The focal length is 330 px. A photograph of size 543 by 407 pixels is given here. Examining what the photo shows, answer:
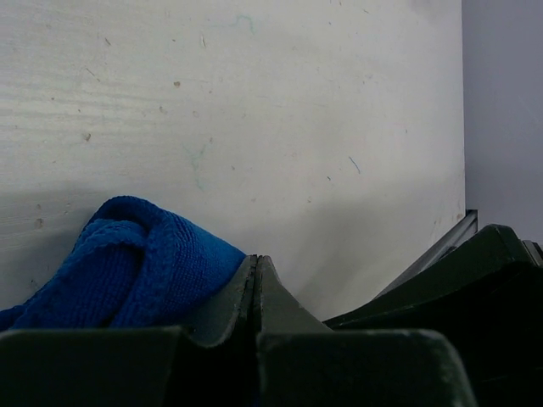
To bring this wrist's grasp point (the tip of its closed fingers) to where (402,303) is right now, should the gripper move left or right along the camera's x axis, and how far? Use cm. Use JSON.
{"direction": "right", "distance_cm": 6.9}

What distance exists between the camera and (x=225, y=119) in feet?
0.590

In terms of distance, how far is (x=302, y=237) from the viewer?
23.6cm

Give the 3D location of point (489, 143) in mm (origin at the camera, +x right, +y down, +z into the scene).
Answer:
(416, -123, 643)

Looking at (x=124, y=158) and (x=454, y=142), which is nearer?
(x=124, y=158)

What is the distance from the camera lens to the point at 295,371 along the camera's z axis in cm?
3.1

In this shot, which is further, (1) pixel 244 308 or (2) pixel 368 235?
(2) pixel 368 235

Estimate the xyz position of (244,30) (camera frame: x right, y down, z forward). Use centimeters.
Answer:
(-1.9, -10.1, 18.9)

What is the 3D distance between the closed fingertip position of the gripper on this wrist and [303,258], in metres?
0.094

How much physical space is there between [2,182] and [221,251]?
0.248 feet

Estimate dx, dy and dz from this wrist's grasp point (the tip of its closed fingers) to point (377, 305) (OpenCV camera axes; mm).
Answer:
(60, 26, 20)

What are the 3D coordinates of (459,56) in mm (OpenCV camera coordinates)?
(319, -262, 572)

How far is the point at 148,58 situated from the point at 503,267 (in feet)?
0.575

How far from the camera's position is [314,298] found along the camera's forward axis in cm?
24.9

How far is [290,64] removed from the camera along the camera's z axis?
0.725 feet

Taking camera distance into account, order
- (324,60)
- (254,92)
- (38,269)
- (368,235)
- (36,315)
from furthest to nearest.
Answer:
(368,235) > (324,60) > (254,92) > (38,269) > (36,315)

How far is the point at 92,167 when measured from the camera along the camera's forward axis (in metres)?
0.129

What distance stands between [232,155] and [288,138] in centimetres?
5.2

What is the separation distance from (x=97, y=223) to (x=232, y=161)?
3.47 inches

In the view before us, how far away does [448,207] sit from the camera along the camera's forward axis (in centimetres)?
53.5

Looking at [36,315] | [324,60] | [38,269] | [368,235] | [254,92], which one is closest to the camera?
[36,315]

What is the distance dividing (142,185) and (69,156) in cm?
3.0

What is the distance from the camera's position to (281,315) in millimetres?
83

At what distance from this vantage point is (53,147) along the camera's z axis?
11.9 centimetres

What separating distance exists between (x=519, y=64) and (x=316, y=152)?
0.571 metres

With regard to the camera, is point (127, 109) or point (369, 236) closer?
point (127, 109)

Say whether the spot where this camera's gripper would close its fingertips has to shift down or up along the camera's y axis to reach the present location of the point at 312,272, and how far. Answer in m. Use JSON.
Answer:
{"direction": "down", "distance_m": 0.025}
